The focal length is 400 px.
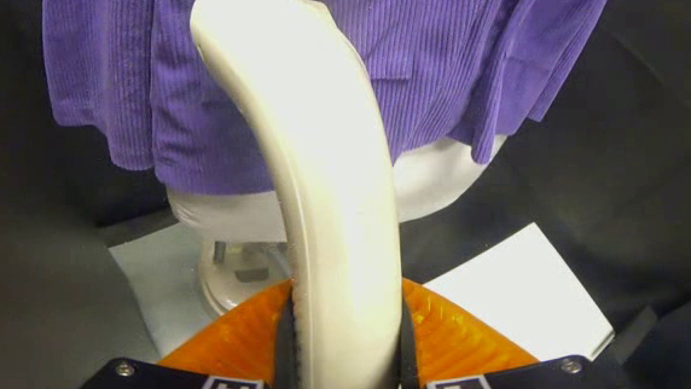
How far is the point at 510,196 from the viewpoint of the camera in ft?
3.032

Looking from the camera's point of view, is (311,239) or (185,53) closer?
(311,239)

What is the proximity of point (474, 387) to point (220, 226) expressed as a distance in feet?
0.889

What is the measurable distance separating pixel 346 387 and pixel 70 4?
0.233 meters

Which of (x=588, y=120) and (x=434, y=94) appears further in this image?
(x=588, y=120)

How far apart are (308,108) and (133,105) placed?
5.54 inches

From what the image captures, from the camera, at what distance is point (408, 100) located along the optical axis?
0.238m

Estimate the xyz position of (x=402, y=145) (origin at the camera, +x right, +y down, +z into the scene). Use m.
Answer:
(0.039, -0.037, 0.265)

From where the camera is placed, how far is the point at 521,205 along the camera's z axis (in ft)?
2.978

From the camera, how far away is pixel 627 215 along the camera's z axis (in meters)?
0.681

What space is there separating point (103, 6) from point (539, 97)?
37.3 cm

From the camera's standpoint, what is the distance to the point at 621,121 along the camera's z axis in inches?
24.64

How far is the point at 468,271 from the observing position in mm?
773

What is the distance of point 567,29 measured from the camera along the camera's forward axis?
0.827 feet

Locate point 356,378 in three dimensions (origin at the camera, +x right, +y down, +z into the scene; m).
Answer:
(0.003, 0.064, 0.106)

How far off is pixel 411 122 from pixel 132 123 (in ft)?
0.576

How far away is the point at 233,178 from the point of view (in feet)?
0.815

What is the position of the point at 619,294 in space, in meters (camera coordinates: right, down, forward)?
(0.622, 0.308, 0.740)

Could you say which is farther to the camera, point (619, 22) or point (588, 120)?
point (588, 120)

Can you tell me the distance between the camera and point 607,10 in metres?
0.557

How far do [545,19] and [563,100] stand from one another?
0.572 metres

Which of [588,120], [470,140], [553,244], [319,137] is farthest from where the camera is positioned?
[553,244]

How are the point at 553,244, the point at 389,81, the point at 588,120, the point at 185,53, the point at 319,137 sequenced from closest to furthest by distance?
the point at 319,137
the point at 185,53
the point at 389,81
the point at 588,120
the point at 553,244
